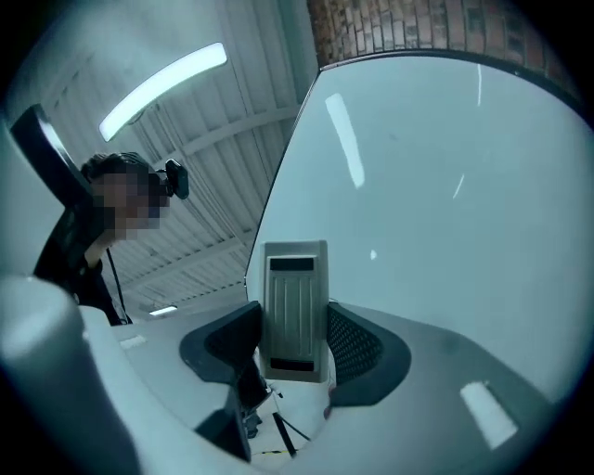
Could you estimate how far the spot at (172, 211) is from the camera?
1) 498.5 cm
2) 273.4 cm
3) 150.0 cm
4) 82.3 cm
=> 3
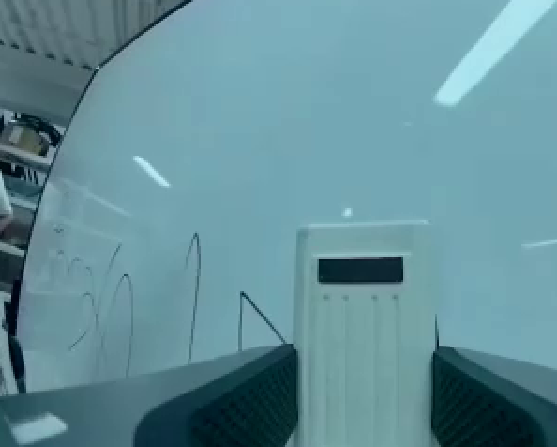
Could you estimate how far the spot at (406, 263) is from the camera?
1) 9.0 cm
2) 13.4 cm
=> 1
